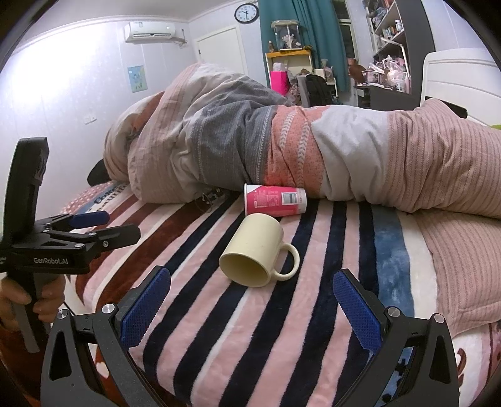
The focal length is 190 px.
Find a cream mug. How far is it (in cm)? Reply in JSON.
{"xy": [239, 263], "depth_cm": 30.9}
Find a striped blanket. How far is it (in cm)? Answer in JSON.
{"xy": [221, 342], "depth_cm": 21.6}
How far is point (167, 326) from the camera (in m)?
0.239
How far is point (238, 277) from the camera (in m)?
0.301
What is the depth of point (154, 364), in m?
0.187
